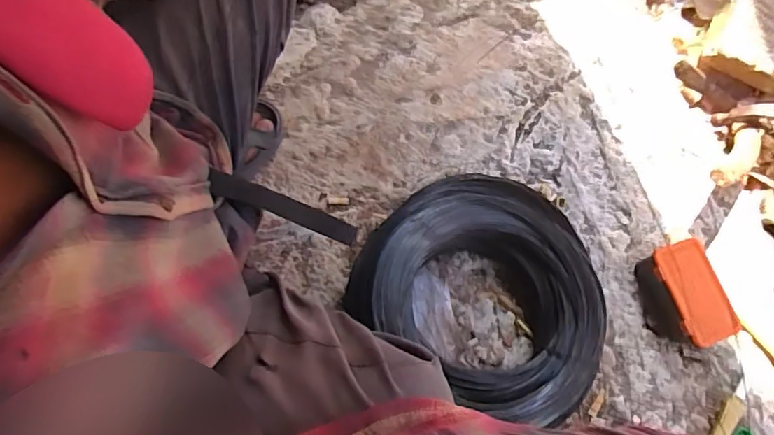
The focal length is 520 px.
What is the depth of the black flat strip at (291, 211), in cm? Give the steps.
Endpoints: (208, 179), (356, 235)
True size: about 16.8 cm
Size in pixels = sqrt((356 - 208)^2 + (235 - 179)^2) = 158 px
Distance from the camera = focal length * true size / size in pixels = 520 * 16.8 / 158 = 55.3 cm
